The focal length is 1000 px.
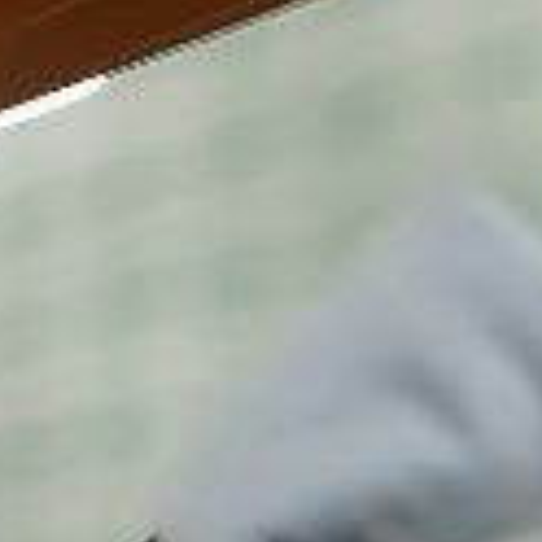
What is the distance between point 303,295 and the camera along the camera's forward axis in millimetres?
575

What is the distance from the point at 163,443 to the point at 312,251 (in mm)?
144

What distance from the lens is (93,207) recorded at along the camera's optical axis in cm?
64.3

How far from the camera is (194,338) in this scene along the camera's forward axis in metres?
0.599

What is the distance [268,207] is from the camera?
0.596 metres

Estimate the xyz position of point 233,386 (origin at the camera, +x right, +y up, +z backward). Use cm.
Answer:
(-2.1, -6.7, -58.1)

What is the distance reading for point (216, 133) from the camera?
2.023 ft

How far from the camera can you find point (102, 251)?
63.7cm

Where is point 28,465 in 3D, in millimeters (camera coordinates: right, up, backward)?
(-156, -125, -627)

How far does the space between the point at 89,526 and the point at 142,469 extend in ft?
0.166

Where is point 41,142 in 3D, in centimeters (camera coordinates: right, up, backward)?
(-15.2, 8.6, -66.6)

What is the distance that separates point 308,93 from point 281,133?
0.027 meters

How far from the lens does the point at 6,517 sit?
625 millimetres

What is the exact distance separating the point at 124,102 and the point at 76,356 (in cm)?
16.5

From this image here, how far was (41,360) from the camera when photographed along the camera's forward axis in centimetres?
63.9

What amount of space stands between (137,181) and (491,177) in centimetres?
21.8

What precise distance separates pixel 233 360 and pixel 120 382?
3.12 inches

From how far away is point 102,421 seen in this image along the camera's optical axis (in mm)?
612
